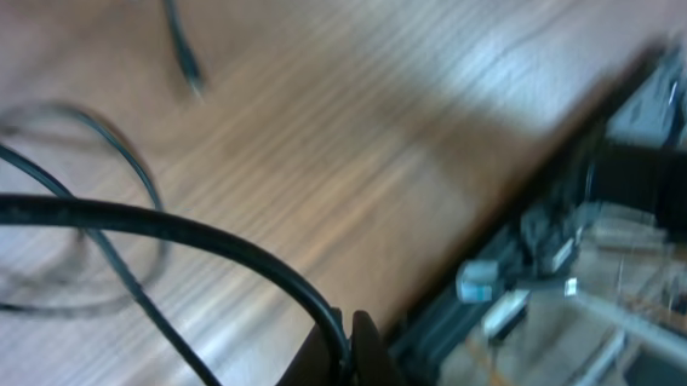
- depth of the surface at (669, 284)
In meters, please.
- 2.17 m
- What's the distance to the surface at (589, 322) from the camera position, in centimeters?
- 202 cm
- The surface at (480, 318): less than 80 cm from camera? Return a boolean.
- True
